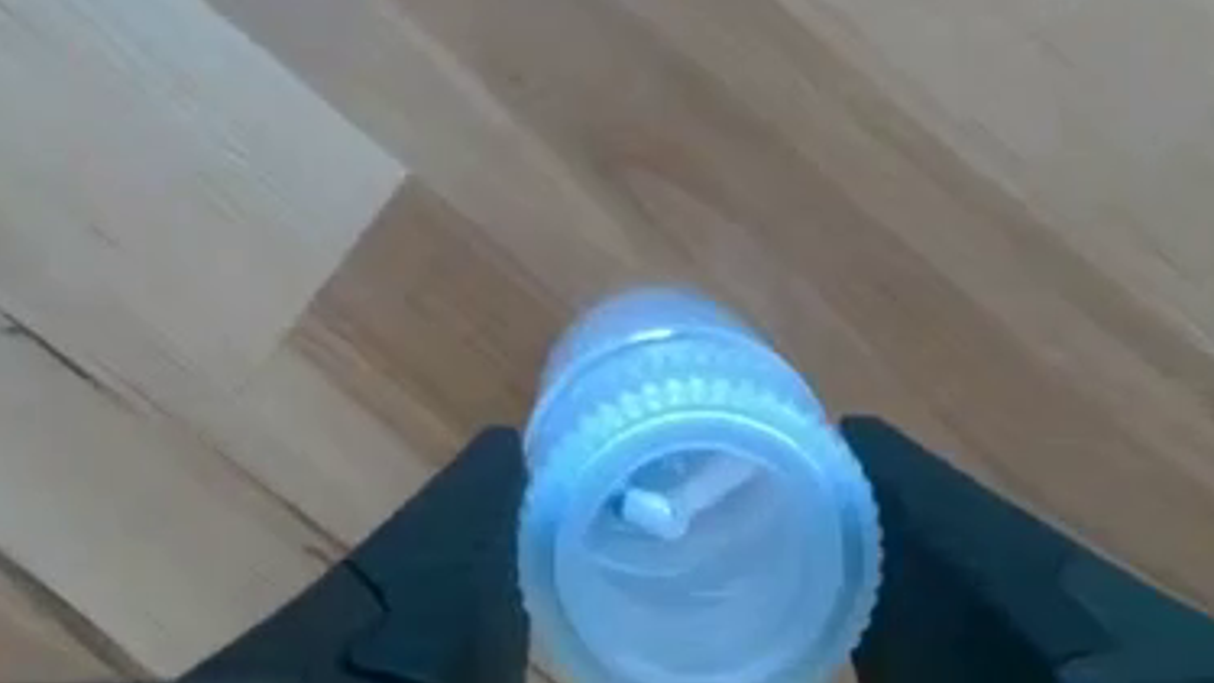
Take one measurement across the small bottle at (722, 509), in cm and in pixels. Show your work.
Physical span ≈ 2.8 cm
Edges: (526, 509), (872, 509)
Apparent span = 872 − 526 = 346 px
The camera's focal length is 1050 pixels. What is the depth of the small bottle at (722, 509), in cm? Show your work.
Distance = focal length × physical span ÷ apparent span = 1050 × 2.8 ÷ 346 = 8.5 cm
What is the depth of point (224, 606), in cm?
16.5
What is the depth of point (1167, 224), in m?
0.145
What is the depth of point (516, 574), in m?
0.089
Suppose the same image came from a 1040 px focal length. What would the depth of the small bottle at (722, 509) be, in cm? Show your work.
Distance = focal length × physical span ÷ apparent span = 1040 × 2.8 ÷ 346 = 8.4 cm
